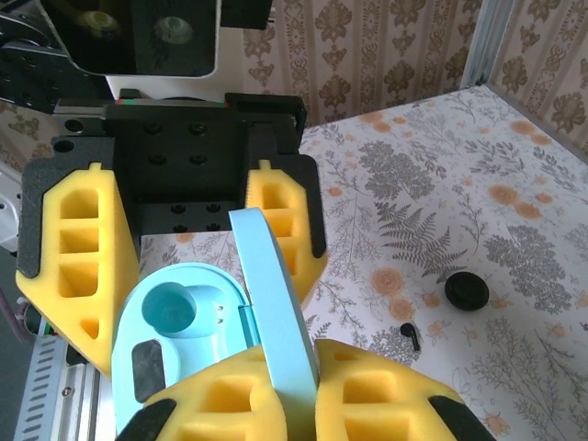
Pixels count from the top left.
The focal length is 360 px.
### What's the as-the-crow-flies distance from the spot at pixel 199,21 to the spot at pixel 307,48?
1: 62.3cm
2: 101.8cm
1

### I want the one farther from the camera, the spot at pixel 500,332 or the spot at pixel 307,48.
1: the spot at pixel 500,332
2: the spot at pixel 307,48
2

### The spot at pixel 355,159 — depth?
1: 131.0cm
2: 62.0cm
2

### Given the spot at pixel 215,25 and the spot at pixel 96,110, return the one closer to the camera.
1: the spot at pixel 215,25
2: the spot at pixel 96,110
1

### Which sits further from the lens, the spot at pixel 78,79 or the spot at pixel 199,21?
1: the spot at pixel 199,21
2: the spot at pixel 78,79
2

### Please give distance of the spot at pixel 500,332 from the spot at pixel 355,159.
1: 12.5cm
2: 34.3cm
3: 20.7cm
2

